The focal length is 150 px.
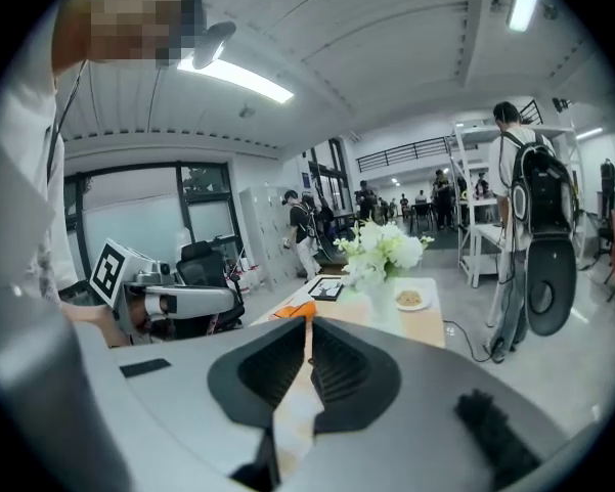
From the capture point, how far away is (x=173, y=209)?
1.986 m

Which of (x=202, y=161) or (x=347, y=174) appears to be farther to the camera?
(x=347, y=174)

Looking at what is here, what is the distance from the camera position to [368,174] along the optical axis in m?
4.207

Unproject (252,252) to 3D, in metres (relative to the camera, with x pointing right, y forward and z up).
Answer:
(-1.026, 2.777, -0.118)

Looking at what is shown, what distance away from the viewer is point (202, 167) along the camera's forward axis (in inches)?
89.93

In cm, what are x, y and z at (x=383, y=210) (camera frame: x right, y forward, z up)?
(226.7, 425.3, 106.5)

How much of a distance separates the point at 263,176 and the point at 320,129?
149.1 cm

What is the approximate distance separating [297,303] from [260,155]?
329.8 centimetres

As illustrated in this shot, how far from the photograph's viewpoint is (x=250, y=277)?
8.253ft

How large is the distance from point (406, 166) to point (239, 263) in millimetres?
4764

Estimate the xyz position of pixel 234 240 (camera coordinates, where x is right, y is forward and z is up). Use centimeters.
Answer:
(-140.1, 282.0, 9.3)

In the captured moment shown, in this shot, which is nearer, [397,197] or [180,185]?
[180,185]

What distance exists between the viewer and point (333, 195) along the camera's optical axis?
4557mm

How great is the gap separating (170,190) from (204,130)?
110.2 cm

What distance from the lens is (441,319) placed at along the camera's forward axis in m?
0.332

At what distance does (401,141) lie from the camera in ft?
10.797

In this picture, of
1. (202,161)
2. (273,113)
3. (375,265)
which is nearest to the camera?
(375,265)

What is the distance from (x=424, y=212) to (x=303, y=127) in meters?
3.538

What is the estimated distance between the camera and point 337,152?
440.0 cm

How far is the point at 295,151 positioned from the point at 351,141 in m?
2.265

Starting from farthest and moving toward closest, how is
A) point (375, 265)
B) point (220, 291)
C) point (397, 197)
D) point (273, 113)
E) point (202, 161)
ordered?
point (397, 197), point (202, 161), point (273, 113), point (375, 265), point (220, 291)

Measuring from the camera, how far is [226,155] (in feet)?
7.795

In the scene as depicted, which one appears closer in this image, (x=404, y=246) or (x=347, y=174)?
(x=404, y=246)
